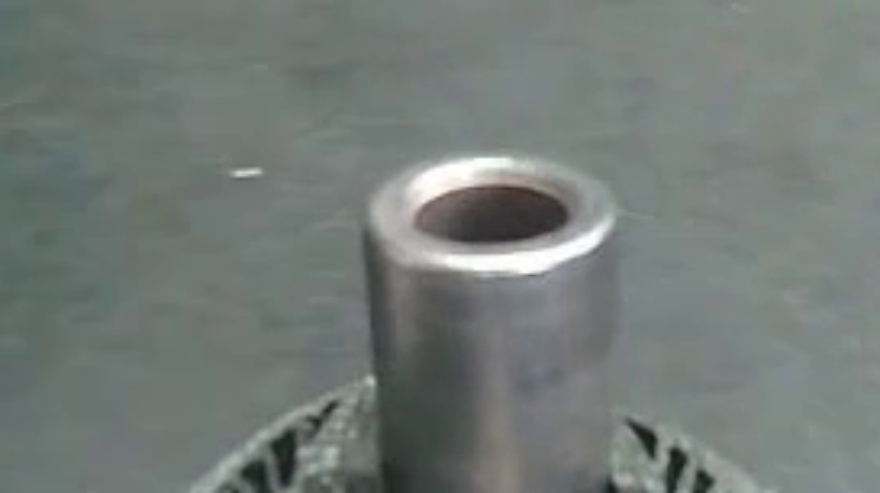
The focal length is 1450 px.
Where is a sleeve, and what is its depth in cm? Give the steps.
Position in the image: (491, 391)
Opposite edges: (377, 403), (615, 405)
Size in pixels = √((615 - 377)² + (405 - 403)²) = 238 px
Real size ≈ 2.0 cm
Distance from the camera = focal length · real size / size in pixels = 1450 · 2.0 / 238 = 12.2 cm
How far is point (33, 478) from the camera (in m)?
0.21
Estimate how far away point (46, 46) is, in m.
0.22
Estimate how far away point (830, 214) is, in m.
0.24
